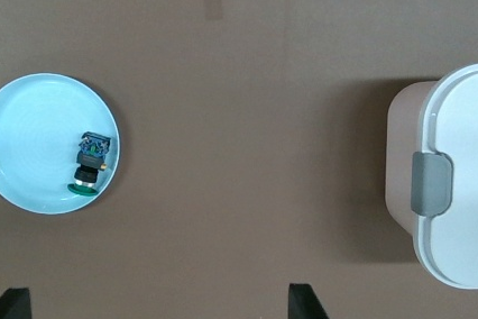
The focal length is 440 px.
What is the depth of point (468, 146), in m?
0.422
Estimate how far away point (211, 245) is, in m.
0.597
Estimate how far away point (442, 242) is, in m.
0.435
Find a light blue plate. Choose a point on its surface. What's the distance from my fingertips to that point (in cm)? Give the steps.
Where the fingertips would meet: pixel (162, 292), depth ≈ 16.4 cm
Light blue plate: pixel (35, 120), depth ≈ 57.0 cm
Forward = object depth − fingertip depth = 57.0 − 16.4 = 40.6 cm
Right of the fingertips ≈ -19.3 cm
Down from the fingertips ≈ -7.2 cm
Straight-line distance = √(forward² + right² + down²) = √(40.6² + (-19.3)² + (-7.2)²) = 45.5 cm
